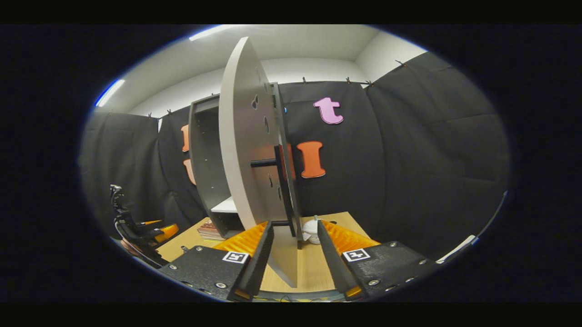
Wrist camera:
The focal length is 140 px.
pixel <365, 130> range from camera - 90 cm
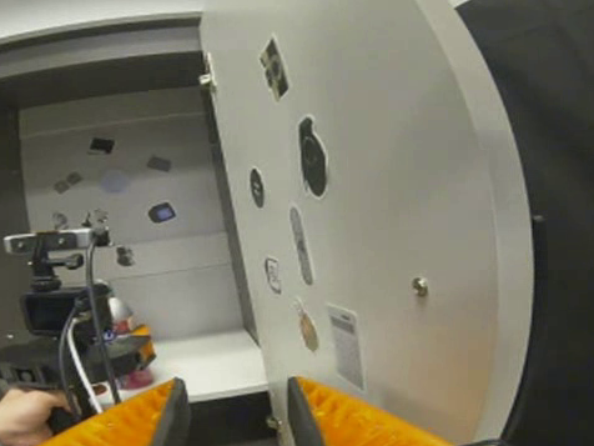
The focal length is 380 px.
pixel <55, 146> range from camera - 66 cm
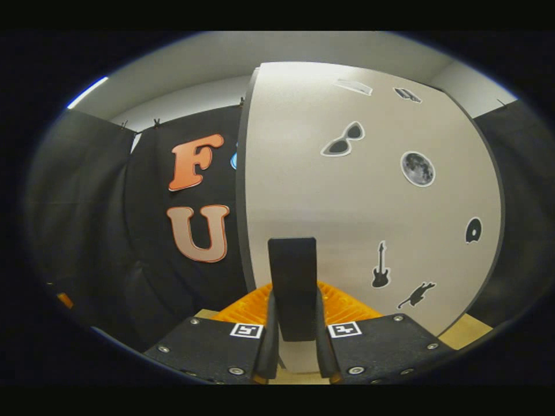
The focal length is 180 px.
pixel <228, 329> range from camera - 6 cm
